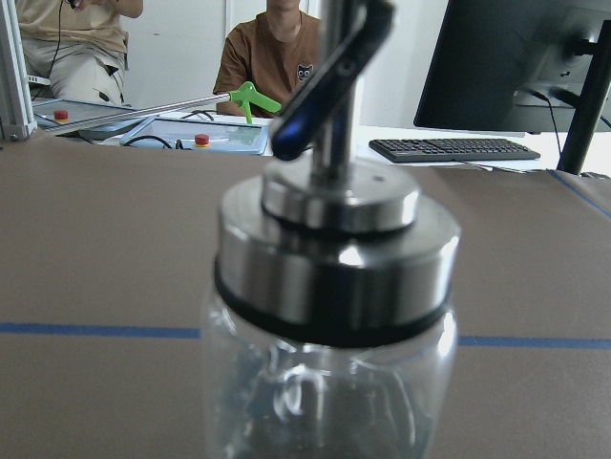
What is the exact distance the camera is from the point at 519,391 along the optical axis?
279mm

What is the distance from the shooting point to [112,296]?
327 mm

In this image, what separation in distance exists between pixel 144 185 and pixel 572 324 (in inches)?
17.80

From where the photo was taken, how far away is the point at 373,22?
0.07 m

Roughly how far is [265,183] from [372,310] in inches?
1.25

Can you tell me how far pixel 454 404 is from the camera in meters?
0.26

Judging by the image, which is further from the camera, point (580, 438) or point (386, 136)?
point (386, 136)

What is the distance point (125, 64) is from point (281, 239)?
1827 millimetres

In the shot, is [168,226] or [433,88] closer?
[168,226]

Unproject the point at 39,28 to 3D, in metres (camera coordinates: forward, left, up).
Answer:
(1.442, 0.877, 0.655)

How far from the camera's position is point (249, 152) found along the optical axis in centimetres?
90.6

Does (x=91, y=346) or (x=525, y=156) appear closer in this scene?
(x=91, y=346)

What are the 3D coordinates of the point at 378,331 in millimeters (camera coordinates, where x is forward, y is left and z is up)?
(81, -13, -19)

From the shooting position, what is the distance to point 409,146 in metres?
1.09

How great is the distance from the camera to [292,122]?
78 mm

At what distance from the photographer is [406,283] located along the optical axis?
0.262 feet

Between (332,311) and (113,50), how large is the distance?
1762mm

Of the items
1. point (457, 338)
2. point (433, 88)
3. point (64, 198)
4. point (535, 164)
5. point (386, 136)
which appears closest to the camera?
point (457, 338)

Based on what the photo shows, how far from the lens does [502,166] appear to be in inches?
42.69

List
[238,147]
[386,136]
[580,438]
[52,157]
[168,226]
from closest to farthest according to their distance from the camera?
[580,438] → [168,226] → [52,157] → [238,147] → [386,136]

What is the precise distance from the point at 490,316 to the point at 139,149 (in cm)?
50.9

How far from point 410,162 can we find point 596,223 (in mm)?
532

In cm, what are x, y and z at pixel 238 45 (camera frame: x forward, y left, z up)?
(164.6, 25.5, 68.0)
